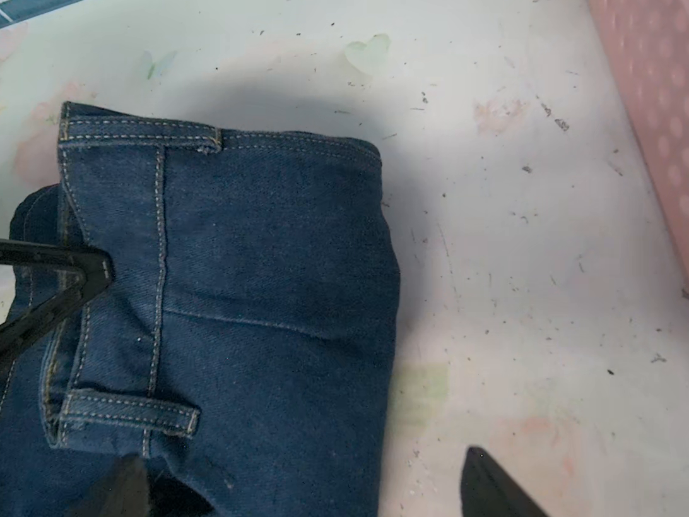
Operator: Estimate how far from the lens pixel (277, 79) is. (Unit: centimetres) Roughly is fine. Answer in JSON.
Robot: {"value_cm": 32}
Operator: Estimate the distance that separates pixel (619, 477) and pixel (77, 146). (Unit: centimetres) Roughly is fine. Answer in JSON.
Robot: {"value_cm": 28}
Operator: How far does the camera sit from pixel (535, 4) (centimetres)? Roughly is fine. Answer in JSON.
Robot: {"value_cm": 29}
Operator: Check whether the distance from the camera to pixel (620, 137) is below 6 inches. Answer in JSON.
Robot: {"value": false}
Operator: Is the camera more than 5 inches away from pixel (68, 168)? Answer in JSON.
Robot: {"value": true}
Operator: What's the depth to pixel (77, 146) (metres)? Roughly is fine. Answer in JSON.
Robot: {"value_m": 0.18}
